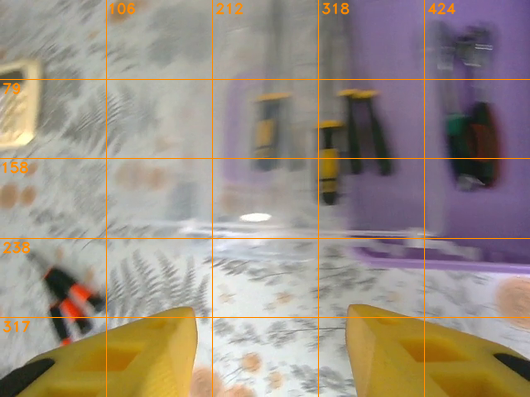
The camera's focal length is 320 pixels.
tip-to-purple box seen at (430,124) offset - 14.8 cm to the right, 0.9 cm up, 22.0 cm forward
